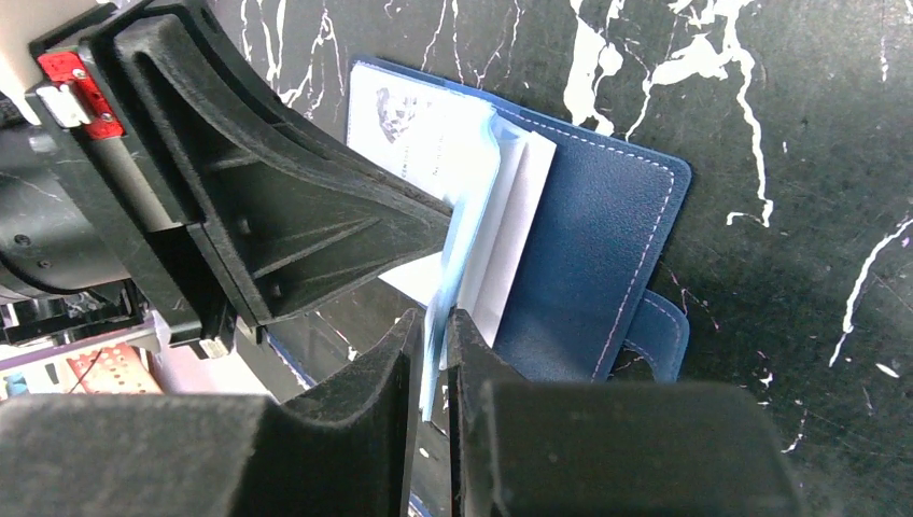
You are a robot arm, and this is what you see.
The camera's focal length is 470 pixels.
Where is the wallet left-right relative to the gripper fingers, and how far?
Approximately 2.1 inches right.
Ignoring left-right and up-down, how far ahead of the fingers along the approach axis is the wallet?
Roughly 0.4 inches ahead of the tips.
